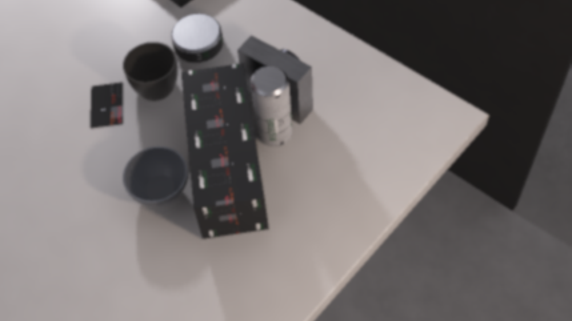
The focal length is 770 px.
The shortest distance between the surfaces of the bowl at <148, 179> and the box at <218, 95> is 0.8 cm.
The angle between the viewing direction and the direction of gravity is 32 deg.
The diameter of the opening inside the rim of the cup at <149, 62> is 8.0 cm.
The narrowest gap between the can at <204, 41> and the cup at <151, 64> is 2.4 cm.
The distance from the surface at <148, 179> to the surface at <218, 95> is 16.4 cm.
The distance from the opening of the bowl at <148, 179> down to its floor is 4.0 cm.
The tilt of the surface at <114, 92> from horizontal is 0 deg.
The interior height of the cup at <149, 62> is 5.8 cm.
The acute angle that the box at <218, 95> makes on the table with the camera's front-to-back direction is 5 deg.
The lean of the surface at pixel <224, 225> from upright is 0 deg.
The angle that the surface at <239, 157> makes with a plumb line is 90 deg.
